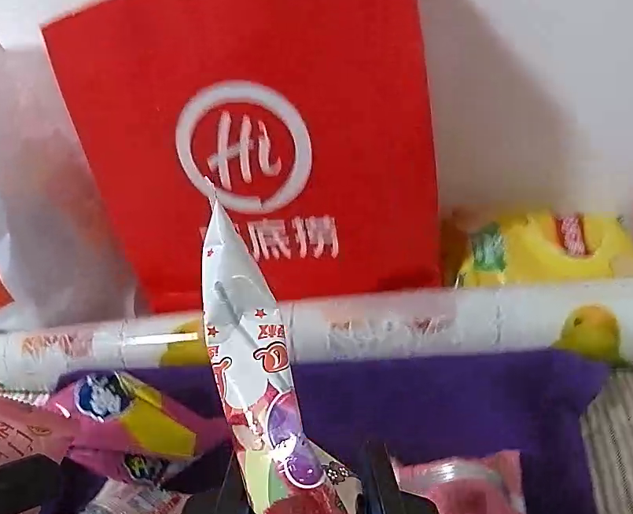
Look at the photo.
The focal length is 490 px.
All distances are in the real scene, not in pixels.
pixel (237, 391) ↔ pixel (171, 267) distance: 262 mm.
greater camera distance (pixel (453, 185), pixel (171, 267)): Pixel (453, 185).
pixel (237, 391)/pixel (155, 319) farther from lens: Pixel (155, 319).
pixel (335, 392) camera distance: 282 mm.
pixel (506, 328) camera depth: 266 mm.
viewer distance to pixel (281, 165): 286 mm.
